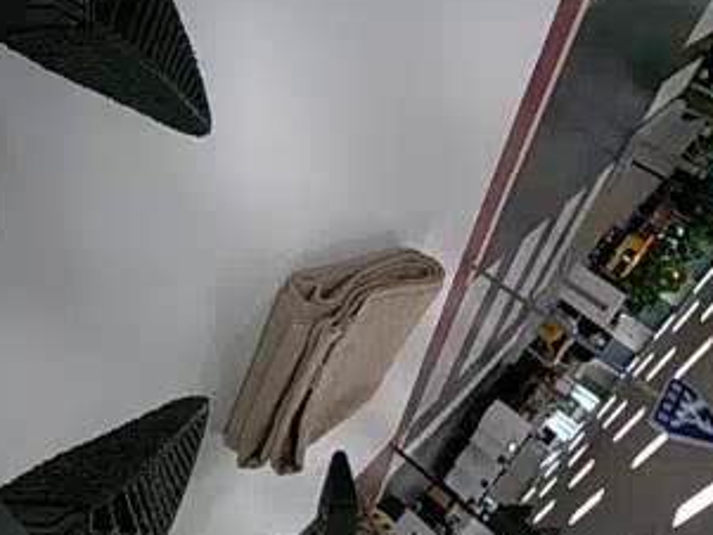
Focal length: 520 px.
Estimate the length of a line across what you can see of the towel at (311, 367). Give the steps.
Real size ≈ 21.9 cm
Edge pixels: (250, 466), (385, 249)
Apparent size = √((385 − 250)² + (466 − 249)²) = 256 px
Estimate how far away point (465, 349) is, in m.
4.904
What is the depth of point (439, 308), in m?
0.732
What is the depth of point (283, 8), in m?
0.233
